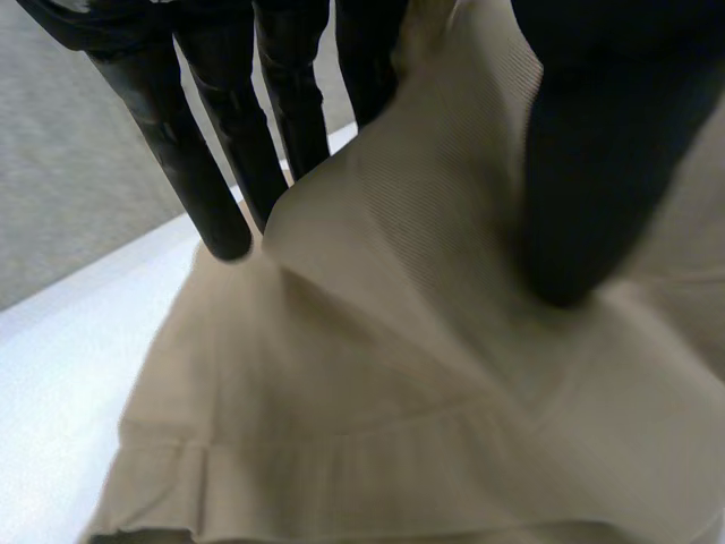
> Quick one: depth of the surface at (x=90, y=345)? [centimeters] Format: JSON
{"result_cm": 34.2}
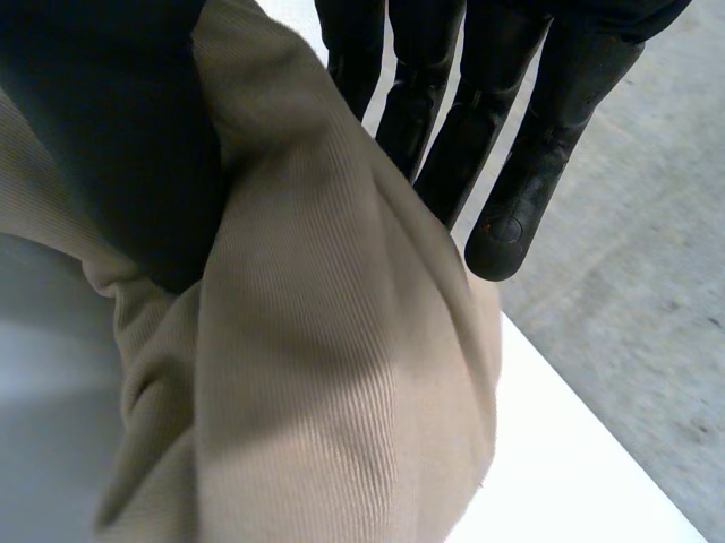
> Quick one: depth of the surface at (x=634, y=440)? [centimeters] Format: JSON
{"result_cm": 51.2}
